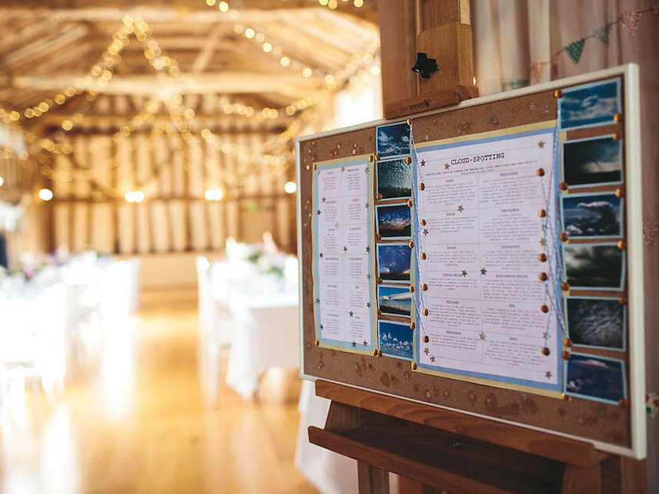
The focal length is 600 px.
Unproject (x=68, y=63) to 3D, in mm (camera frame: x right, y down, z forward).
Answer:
(-5533, -3890, 12818)

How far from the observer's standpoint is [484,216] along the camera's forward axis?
4.73 feet

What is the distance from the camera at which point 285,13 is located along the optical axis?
24.5ft

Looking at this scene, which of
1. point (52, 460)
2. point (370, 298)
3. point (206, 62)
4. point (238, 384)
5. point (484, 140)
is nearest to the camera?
point (484, 140)

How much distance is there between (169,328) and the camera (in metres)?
8.84

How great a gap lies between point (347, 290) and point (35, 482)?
8.37 ft

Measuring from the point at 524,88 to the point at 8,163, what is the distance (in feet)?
46.2

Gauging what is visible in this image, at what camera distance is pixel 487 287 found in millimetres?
1441

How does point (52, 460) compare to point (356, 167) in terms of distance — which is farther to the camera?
point (52, 460)

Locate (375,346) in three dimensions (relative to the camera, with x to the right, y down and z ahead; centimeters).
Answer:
(13, 28, 171)

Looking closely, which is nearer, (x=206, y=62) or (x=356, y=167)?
(x=356, y=167)

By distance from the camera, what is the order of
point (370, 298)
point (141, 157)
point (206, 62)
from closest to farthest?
1. point (370, 298)
2. point (206, 62)
3. point (141, 157)

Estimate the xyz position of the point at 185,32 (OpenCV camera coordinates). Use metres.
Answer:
(-2.75, -4.12, 11.56)

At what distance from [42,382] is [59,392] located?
418 millimetres

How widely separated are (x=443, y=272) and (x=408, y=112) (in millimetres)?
441

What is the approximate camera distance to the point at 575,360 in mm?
1296

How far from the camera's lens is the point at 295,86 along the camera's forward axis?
1254 centimetres

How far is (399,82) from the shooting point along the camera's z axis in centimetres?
242

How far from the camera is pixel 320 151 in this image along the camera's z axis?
190 centimetres

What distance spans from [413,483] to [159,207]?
49.0ft

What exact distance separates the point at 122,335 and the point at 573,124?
7.88 metres

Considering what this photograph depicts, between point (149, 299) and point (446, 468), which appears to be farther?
point (149, 299)

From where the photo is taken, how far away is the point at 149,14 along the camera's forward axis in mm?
7464
